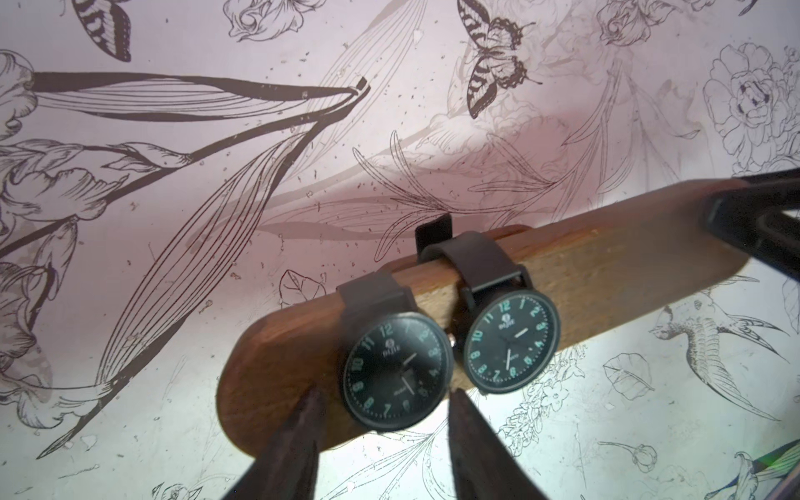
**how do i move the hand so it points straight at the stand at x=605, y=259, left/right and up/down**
9.3 centimeters to the right, then 2.9 centimeters up.

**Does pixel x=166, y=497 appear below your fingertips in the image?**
Yes.

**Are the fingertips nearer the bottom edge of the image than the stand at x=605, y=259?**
Yes.

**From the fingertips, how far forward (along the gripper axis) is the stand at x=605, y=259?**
Approx. 4.1 centimeters.

